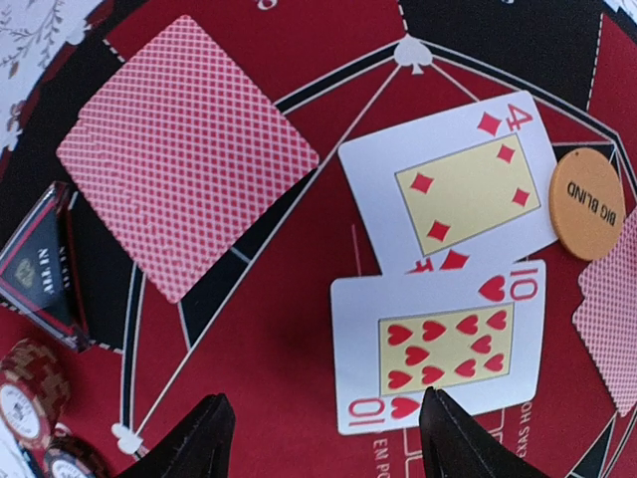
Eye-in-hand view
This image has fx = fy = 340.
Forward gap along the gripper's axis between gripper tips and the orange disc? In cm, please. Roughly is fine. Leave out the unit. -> 5
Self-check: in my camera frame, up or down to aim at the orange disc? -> up
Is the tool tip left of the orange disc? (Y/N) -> Y
